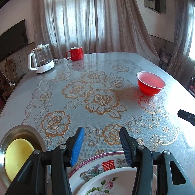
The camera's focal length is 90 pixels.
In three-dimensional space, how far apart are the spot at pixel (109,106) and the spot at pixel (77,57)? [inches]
~18.0 in.
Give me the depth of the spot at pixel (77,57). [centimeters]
~56.8 cm.
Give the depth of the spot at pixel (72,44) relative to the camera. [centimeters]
~144.5 cm.
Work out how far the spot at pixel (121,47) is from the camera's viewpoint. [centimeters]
~152.0 cm.
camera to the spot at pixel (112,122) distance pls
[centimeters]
~22.6 cm.
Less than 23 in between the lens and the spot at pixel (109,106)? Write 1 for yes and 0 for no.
1
